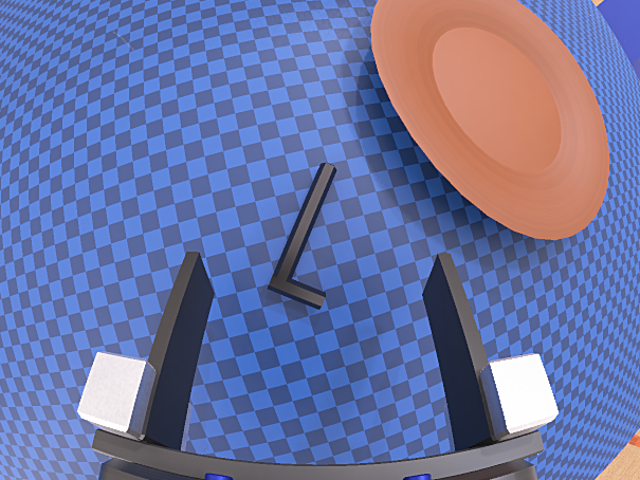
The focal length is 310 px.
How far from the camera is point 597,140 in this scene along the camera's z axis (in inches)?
5.31

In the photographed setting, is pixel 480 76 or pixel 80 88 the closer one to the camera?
pixel 80 88

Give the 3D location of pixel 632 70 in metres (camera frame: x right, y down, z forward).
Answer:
(0.361, -0.196, 0.189)

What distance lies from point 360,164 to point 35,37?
0.23m

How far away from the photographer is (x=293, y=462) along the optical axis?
109 mm

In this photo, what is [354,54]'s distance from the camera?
0.434 feet

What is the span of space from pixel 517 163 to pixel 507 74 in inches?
2.30

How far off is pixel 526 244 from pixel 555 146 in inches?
2.64

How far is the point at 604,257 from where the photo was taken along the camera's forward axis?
0.473 feet

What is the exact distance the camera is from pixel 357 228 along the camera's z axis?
0.12 meters

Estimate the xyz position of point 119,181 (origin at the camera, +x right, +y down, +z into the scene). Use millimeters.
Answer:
(-86, -25, 112)

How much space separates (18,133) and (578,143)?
32.3 cm

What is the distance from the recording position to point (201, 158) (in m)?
0.12

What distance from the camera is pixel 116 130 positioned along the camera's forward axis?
11.4 cm

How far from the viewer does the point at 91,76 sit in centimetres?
11.4

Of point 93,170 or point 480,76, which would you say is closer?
point 93,170

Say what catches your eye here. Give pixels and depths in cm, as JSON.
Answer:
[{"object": "hex key", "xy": [299, 242], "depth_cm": 11.3}, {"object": "plate", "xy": [494, 104], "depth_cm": 13.6}]
